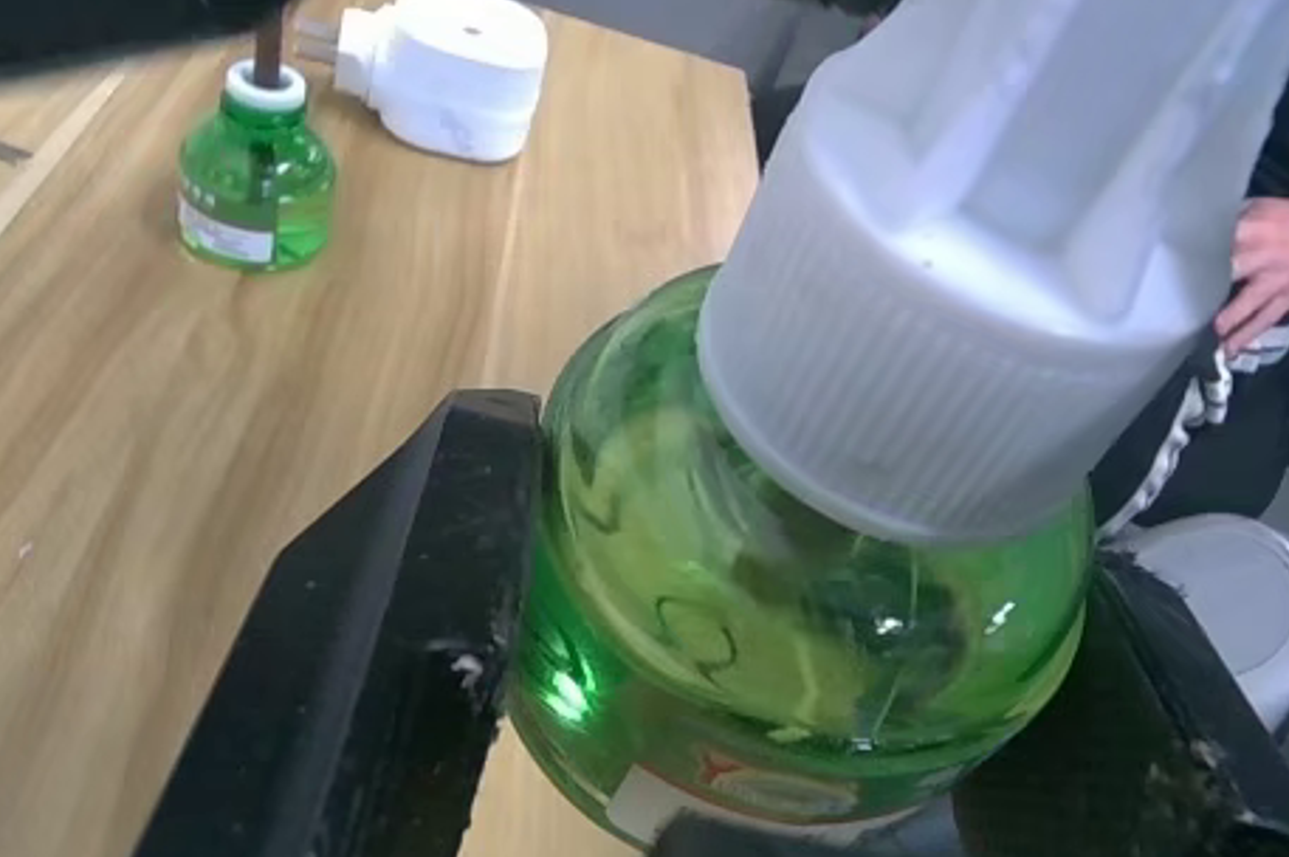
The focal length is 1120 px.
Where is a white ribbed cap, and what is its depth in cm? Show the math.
Pixel: (1030, 195)
Opposite edges: (871, 35), (1239, 205)
Apparent size = sqrt((1239 - 871)**2 + (205 - 35)**2) = 405 px
True size ~ 2.3 cm
Distance = focal length * true size / apparent size = 1120 * 2.3 / 405 = 6.4 cm
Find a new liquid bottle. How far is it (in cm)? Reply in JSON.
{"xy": [810, 613], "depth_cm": 7.0}
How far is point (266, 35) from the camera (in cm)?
30.3
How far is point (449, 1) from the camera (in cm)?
40.3
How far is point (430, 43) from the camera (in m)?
0.385
